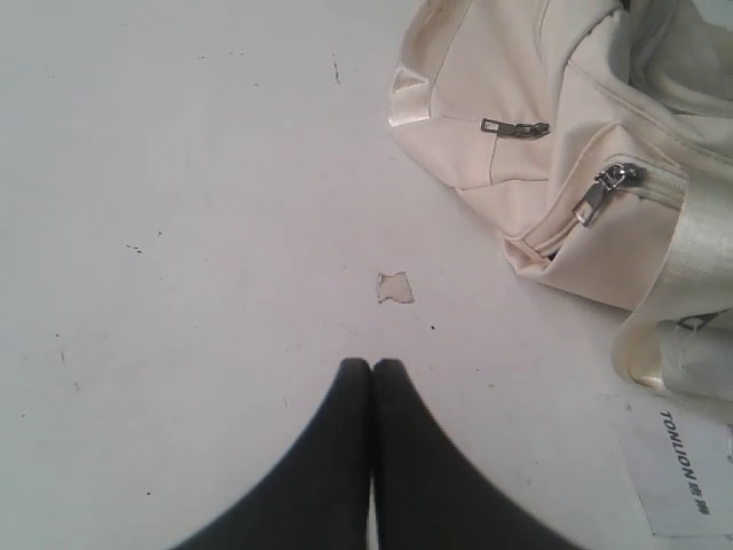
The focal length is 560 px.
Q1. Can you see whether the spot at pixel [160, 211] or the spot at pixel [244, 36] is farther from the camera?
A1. the spot at pixel [244, 36]

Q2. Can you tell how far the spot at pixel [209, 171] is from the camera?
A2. approx. 13.9 inches

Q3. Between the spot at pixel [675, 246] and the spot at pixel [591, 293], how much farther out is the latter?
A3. approx. 2.9 inches

